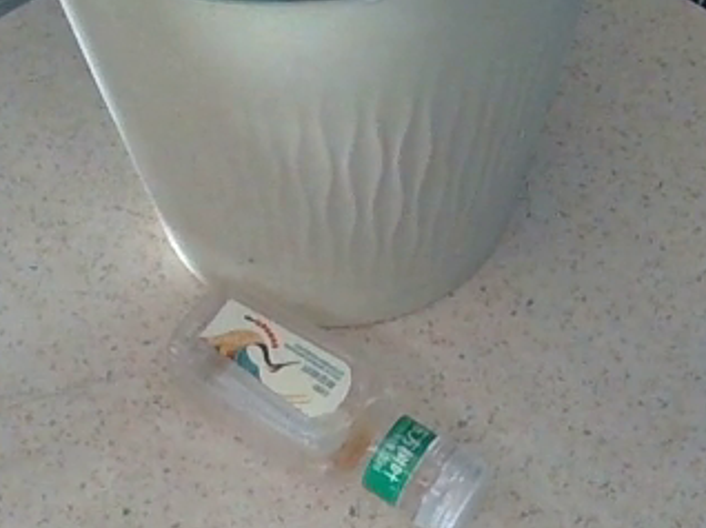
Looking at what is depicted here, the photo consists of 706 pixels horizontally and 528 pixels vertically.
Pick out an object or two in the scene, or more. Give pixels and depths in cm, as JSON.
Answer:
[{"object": "bin", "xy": [336, 154], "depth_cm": 34.7}]

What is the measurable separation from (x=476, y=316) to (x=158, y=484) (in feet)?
0.642

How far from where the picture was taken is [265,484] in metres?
0.439

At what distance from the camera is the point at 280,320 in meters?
0.427

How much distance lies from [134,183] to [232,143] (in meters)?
0.220

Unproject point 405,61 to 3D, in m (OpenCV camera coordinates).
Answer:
(0.017, -0.070, 0.305)

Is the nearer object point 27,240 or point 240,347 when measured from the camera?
point 240,347

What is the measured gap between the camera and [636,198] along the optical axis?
1.765 feet

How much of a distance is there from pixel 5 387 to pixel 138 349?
0.077m

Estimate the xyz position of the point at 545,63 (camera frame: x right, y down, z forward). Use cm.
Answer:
(7.9, -8.3, 36.9)

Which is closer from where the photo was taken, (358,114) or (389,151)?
(358,114)

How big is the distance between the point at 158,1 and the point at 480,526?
0.946ft

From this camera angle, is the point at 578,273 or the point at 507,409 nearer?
the point at 507,409

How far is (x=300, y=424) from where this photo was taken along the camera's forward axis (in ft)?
1.301

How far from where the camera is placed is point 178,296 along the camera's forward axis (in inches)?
19.75

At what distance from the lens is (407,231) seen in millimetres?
410

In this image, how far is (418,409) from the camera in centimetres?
46.3

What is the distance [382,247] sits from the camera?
41.5 cm
